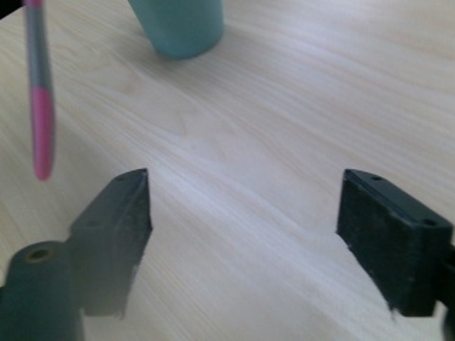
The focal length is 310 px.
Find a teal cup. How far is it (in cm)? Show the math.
Pixel: (182, 23)
Opposite edges: (144, 29), (222, 29)
Size in the image = 222 − 144 = 78 px
Real size ≈ 7.0 cm
Depth = focal length × real size / size in the image = 310 × 7.0 / 78 = 27.8 cm
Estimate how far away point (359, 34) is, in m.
0.258
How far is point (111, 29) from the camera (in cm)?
34.5
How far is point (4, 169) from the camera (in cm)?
25.4
